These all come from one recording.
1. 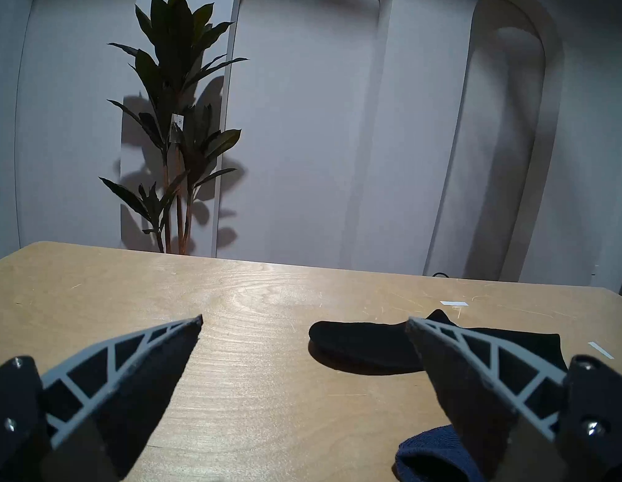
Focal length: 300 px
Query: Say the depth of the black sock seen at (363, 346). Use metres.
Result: 0.29
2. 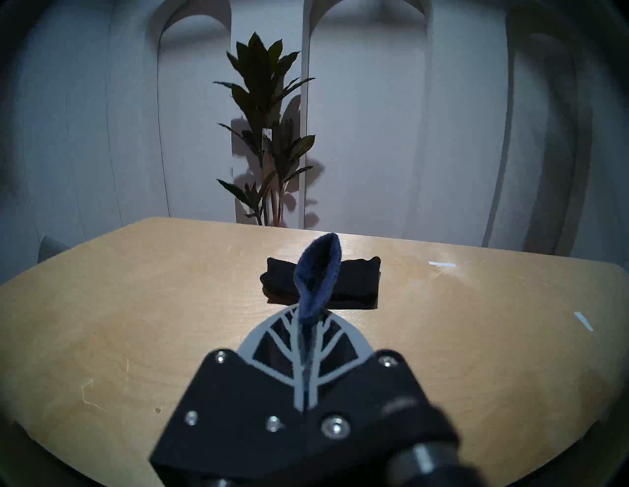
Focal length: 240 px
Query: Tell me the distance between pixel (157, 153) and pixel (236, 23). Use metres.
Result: 1.21
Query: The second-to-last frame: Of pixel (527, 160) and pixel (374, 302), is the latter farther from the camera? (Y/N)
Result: N
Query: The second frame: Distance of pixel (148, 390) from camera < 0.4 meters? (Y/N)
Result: Y
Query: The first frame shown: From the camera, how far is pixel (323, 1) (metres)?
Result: 1.53
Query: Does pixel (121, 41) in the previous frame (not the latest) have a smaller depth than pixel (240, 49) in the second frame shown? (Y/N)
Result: N
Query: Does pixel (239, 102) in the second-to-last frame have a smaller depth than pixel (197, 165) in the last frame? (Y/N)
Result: Y
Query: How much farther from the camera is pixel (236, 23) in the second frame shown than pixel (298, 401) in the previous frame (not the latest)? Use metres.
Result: 1.10
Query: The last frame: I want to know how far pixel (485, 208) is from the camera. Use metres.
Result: 1.47
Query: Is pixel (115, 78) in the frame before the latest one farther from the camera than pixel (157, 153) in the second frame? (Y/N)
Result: N
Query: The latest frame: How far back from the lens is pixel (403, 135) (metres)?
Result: 1.58
